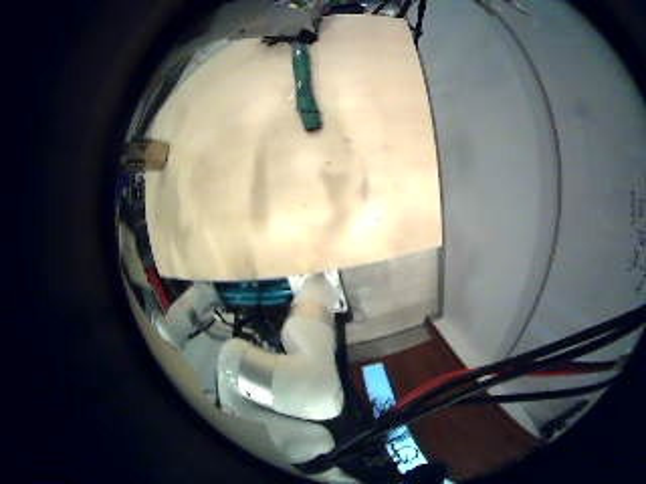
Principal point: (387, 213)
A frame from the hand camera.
Looking at this photo, what's the depth of pixel [433, 341]? Round it. Don't use digits.
Answer: One hundred sixteen centimetres.
Check the photo: how much farther is pixel [402, 126] than pixel [317, 321]? Round it. Don't use digits.
Answer: Thirteen centimetres.
Tell me which of pixel [324, 194] and pixel [437, 309] is more distant from the lens.
Answer: Pixel [437, 309].
As seen in the photo, which lies farther from the camera: pixel [305, 279] or pixel [433, 265]?
Answer: Pixel [433, 265].
If you measured straight from pixel [305, 279] to pixel [317, 321] with a ruler, what would you get? Round it. Don't use digits.
Answer: Fifteen centimetres.
Calculate the distance from pixel [402, 126] to pixel [437, 309]. Round it. Don't use digits.
Answer: One hundred seventy-five centimetres.
How much distance lies between pixel [324, 194] and pixel [433, 341], point to point? Round it. Don't use digits.
Answer: One hundred sixty-six centimetres.
